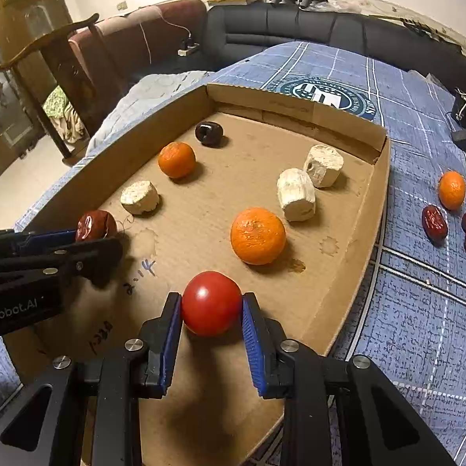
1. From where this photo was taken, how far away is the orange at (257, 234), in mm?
126 mm.
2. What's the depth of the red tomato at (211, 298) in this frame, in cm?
10.8 cm.
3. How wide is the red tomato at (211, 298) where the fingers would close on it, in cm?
2.9 cm.
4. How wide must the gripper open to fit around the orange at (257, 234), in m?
0.030 m.
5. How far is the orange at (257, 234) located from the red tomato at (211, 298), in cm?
4.2 cm.
